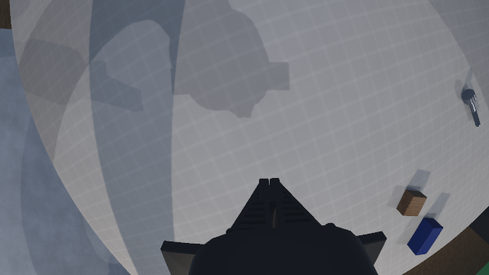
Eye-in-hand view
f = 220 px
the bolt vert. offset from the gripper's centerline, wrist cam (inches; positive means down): -2.6
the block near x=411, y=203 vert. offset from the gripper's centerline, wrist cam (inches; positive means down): +3.1
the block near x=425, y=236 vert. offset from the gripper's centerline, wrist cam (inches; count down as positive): +5.9
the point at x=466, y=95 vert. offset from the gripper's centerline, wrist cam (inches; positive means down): -2.8
